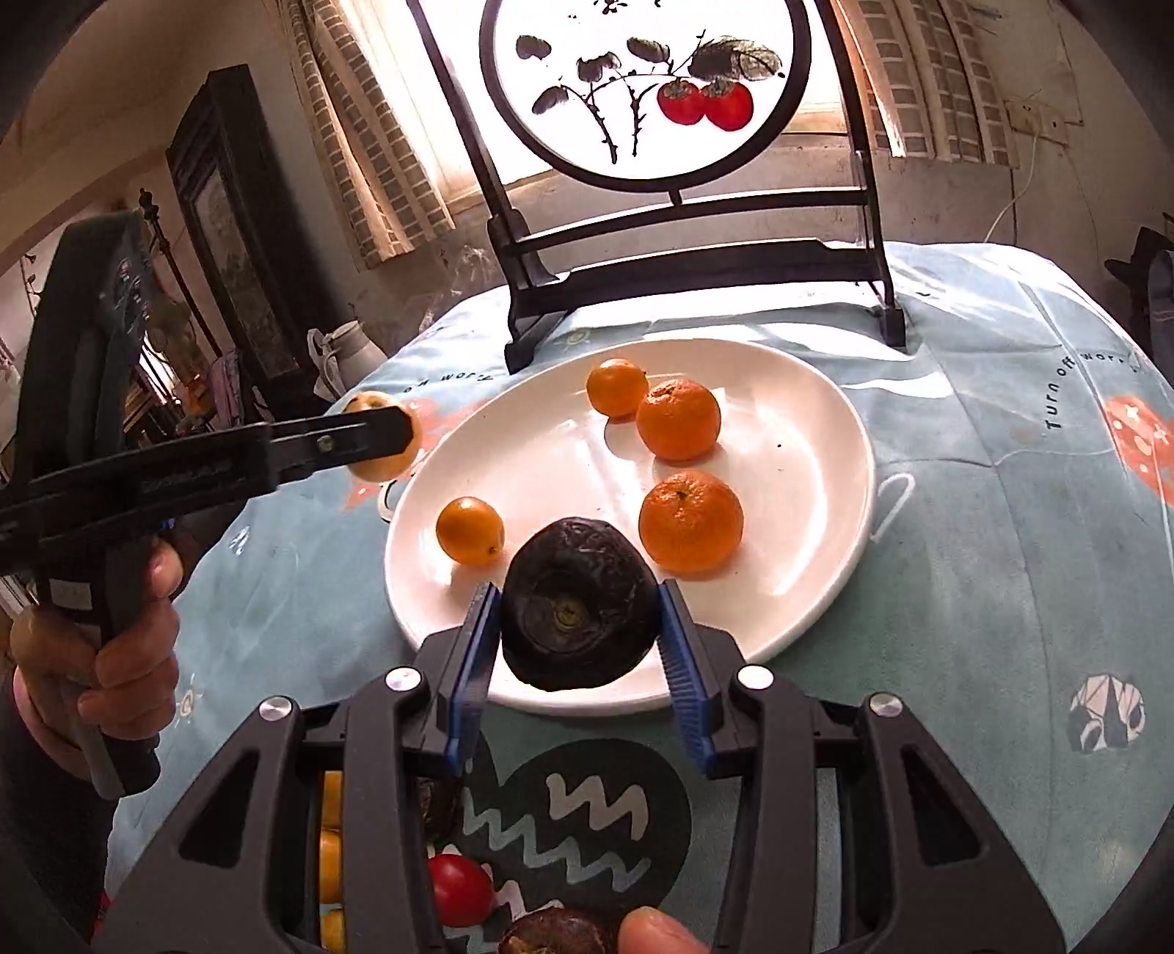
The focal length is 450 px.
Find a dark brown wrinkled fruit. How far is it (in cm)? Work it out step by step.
Position in the image: (580, 607)
Edge pixels: (580, 518), (580, 687)
Apparent size = 687 − 518 = 169 px
Real size ≈ 4.4 cm
Distance = focal length × real size ÷ apparent size = 450 × 4.4 ÷ 169 = 11.7 cm
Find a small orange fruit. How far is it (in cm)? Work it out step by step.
Position in the image: (690, 518)
Edge pixels: (654, 487), (726, 559)
Apparent size = √((726 − 654)² + (559 − 487)²) = 102 px
Real size ≈ 4.2 cm
Distance = focal length × real size ÷ apparent size = 450 × 4.2 ÷ 102 = 18.5 cm
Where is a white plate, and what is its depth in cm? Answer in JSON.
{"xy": [536, 452], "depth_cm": 29.6}
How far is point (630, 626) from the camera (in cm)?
10.4
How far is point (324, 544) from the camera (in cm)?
29.7
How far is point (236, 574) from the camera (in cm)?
30.6
